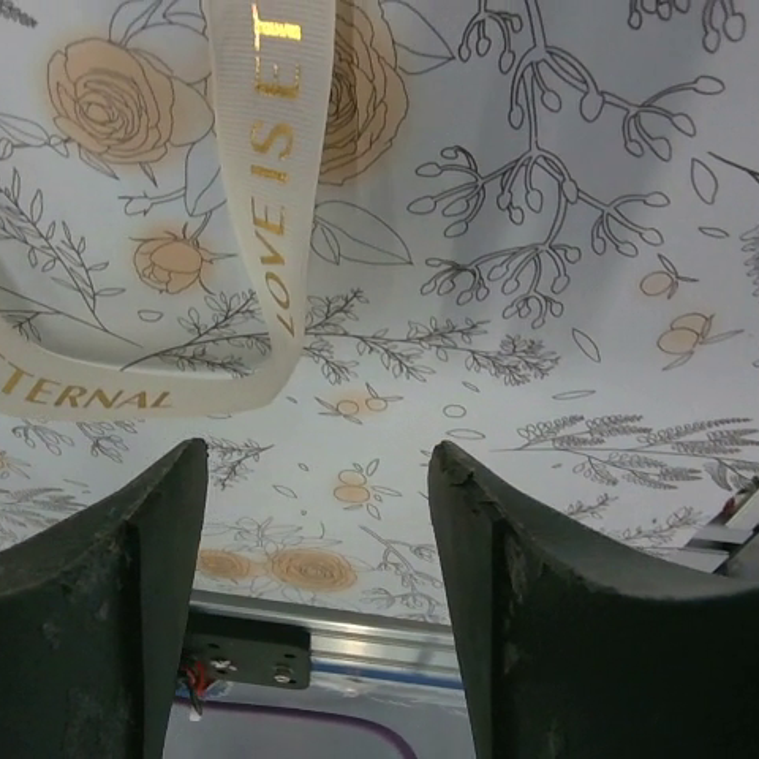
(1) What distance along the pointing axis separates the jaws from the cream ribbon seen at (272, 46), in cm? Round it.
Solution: Looks like 4 centimeters.
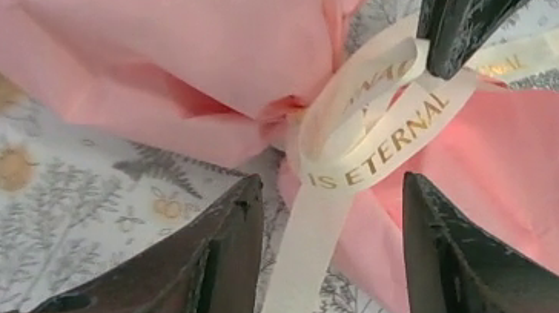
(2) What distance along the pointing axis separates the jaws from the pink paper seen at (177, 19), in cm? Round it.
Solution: Looks like 10 centimeters.
